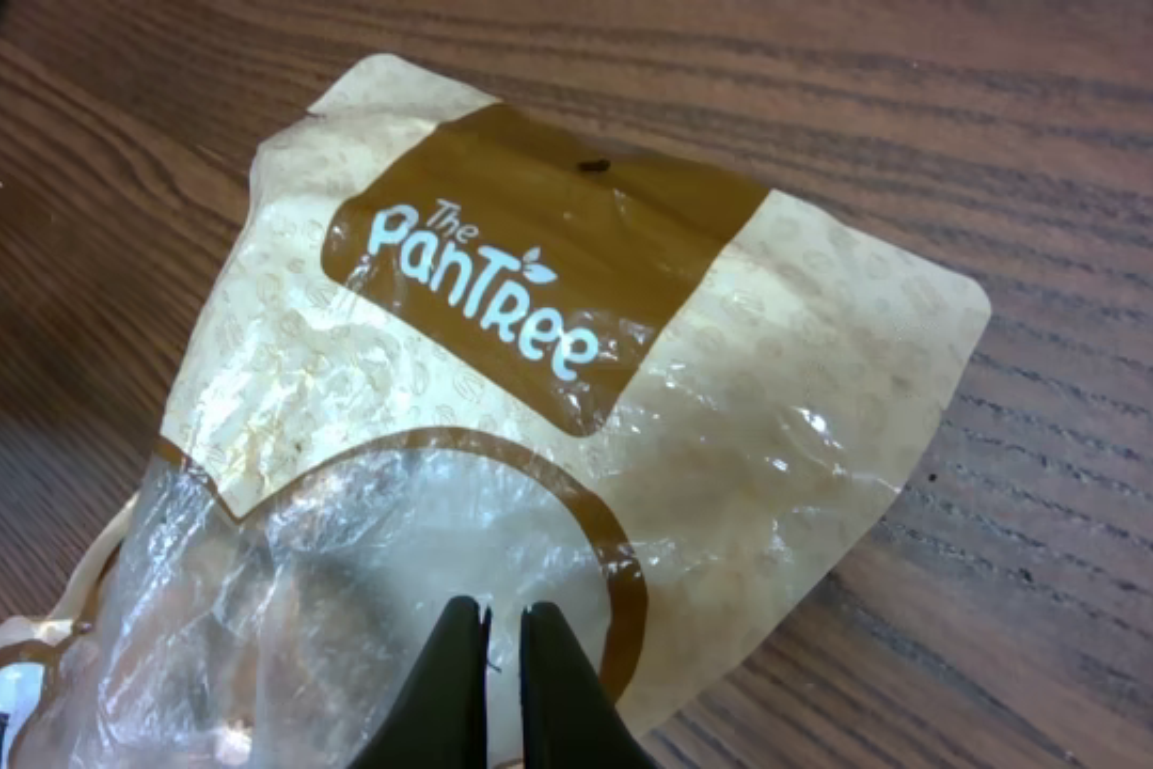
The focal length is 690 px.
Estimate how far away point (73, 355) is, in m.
0.21
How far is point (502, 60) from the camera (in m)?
0.17
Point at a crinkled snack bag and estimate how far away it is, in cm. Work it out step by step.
Pixel: (569, 377)
Opposite edges: (181, 372), (692, 695)
Size in pixels = sqrt((692 - 181)**2 + (695 - 372)**2) = 605 px
Physical size ~ 11.5 cm
Distance = focal length * physical size / size in pixels = 690 * 11.5 / 605 = 13.1 cm
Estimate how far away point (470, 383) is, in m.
0.13
